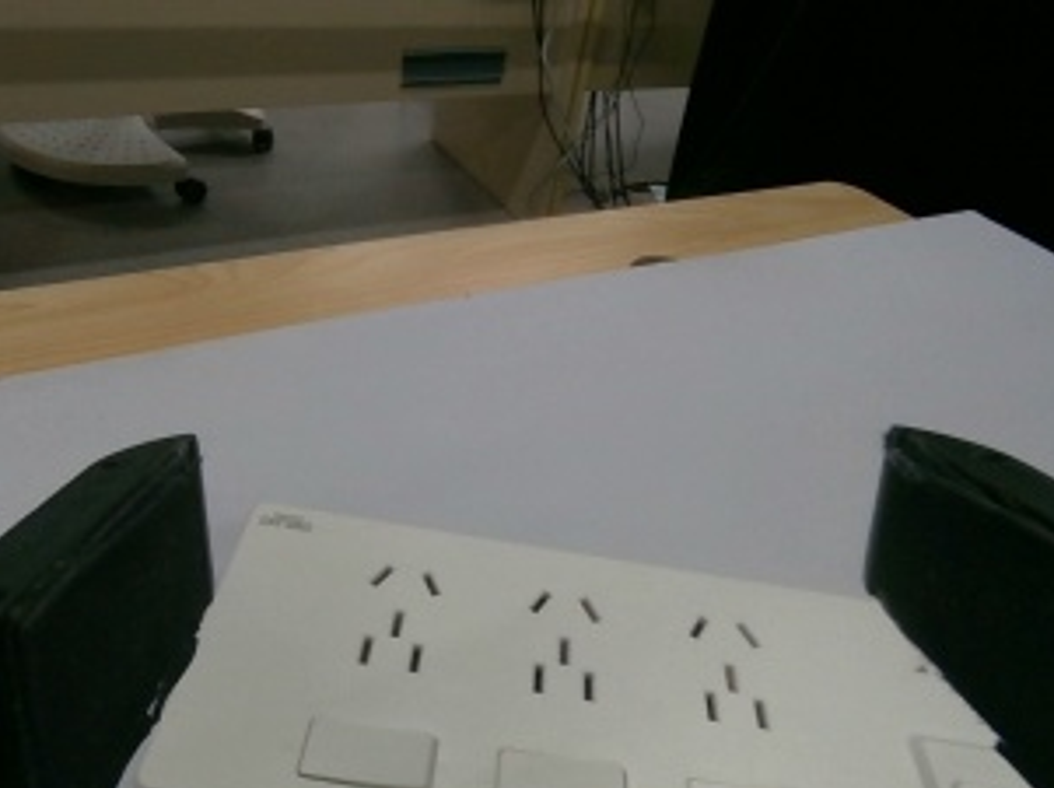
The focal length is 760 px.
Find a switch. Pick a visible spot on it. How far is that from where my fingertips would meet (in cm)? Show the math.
Where the fingertips would meet: at (524, 471), depth ≈ 11.4 cm
Switch: at (372, 758), depth ≈ 17.2 cm
Forward = object depth - fingertip depth = 17.2 - 11.4 = 5.8 cm
Right of the fingertips ≈ -2.9 cm
Down from the fingertips ≈ 6.9 cm
Total distance = √(forward² + right² + down²) = √(5.8² + (-2.9)² + 6.9²) = 9.5 cm
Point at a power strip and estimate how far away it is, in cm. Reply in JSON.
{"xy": [446, 688], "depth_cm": 18.8}
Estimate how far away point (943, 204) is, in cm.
106.9
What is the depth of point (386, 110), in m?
2.227
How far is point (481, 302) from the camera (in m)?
0.368
